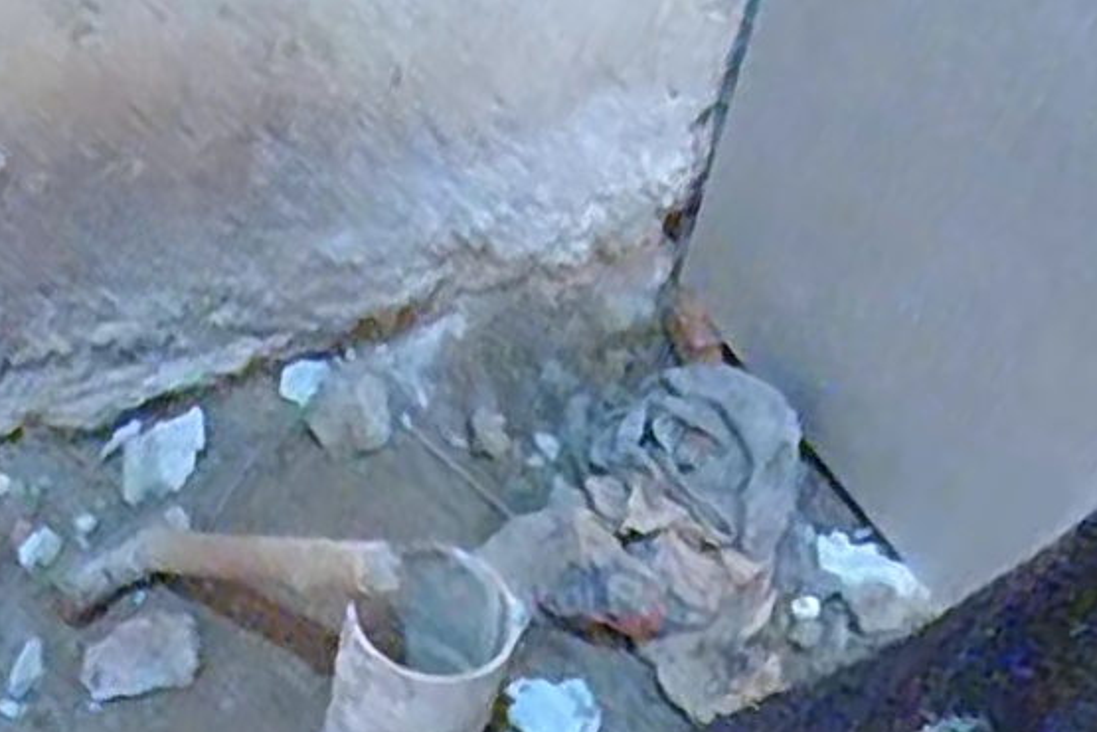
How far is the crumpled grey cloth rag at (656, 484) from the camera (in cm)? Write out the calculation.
Edges: (723, 361), (640, 640)
True span: about 20.7 cm
Span in pixels = sqrt((723 - 640)^2 + (640 - 361)^2) = 291 px
Focal length: about 1410 px
Depth = focal length * true span / span in pixels = 1410 * 20.7 / 291 = 100.3 cm
